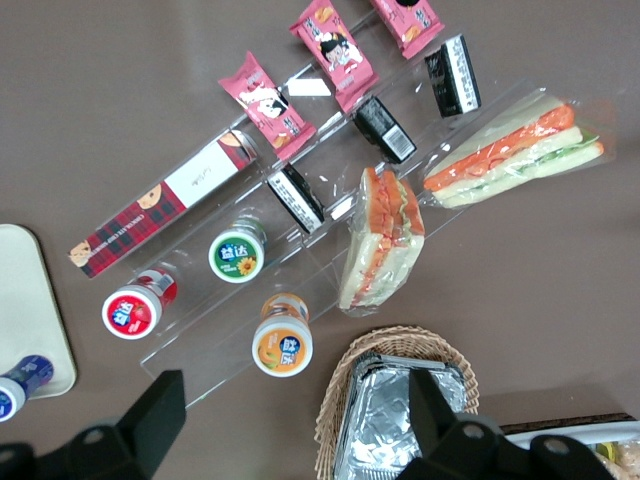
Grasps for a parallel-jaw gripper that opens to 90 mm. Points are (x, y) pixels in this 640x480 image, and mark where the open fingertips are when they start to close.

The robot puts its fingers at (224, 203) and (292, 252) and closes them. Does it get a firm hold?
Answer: No

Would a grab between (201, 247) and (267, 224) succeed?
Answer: Yes

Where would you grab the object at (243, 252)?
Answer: [[210, 230], [270, 269]]

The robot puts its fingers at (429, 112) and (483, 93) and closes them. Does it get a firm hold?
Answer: No

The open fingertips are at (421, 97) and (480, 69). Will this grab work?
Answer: Yes

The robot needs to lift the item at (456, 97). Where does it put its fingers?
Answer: [[428, 106], [473, 53]]

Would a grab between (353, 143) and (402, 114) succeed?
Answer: Yes

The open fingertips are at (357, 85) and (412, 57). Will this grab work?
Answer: No

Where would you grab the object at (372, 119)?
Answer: [[362, 148], [398, 117]]

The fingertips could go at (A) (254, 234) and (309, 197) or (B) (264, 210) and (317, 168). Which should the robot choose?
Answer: B

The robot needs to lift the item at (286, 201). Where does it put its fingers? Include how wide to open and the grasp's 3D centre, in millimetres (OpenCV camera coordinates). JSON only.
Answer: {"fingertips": [[278, 225], [316, 169]], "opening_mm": 76, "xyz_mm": [-31, -49, 437]}

